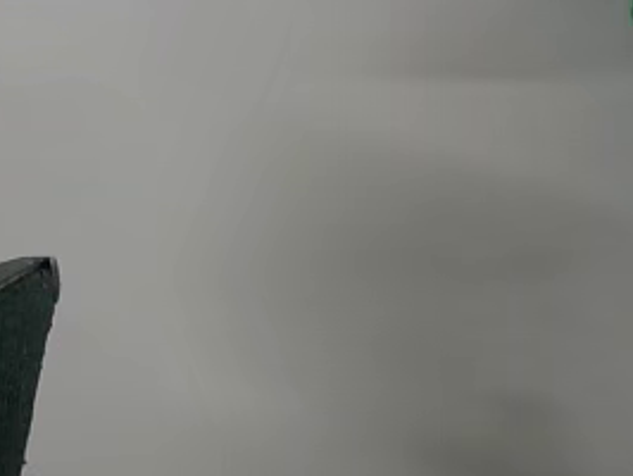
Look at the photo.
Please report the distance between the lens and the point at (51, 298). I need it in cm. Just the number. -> 10
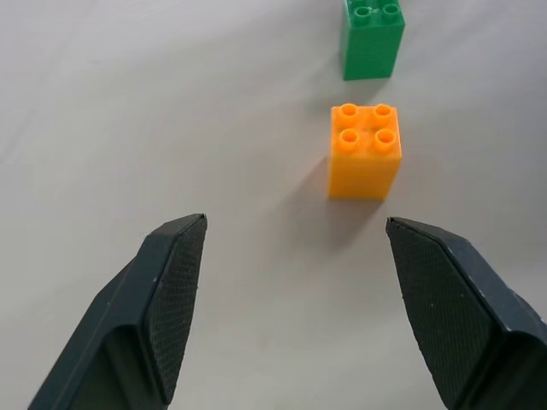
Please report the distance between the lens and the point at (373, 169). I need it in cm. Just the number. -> 16
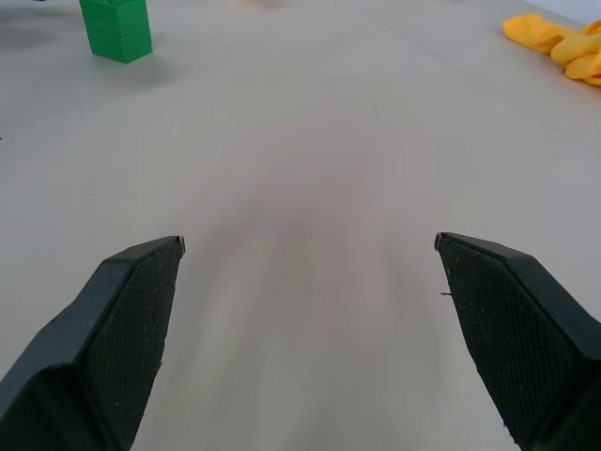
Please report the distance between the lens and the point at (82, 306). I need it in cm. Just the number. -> 6
